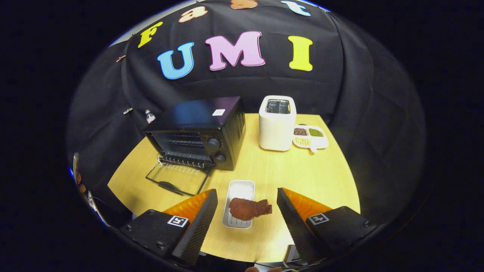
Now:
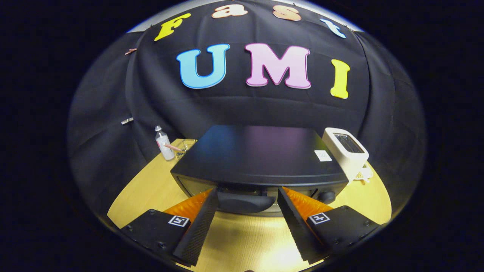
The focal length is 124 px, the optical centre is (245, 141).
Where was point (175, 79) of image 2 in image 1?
[158, 74]
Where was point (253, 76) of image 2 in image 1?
[213, 62]
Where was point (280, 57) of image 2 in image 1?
[233, 44]
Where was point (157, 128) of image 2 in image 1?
[146, 111]
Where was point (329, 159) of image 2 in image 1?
[221, 114]
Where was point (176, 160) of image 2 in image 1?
hidden
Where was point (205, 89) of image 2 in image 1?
[181, 78]
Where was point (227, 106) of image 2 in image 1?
[198, 89]
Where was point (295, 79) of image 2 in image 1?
[249, 59]
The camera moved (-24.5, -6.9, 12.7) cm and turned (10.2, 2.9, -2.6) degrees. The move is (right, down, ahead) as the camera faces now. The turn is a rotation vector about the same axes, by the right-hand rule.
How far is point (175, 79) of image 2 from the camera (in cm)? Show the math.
Match in image 1: (158, 74)
Lens distortion: too large to triangulate
Depth ≈ 56.2 cm
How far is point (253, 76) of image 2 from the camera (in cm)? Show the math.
Match in image 1: (213, 62)
Lens distortion: too large to triangulate
Depth ≈ 55.6 cm
